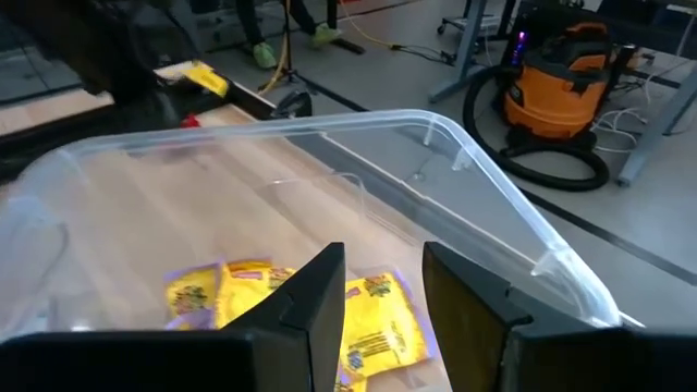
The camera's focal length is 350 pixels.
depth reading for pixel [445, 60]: 2.95 m
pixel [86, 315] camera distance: 0.28 m
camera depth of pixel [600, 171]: 1.84 m
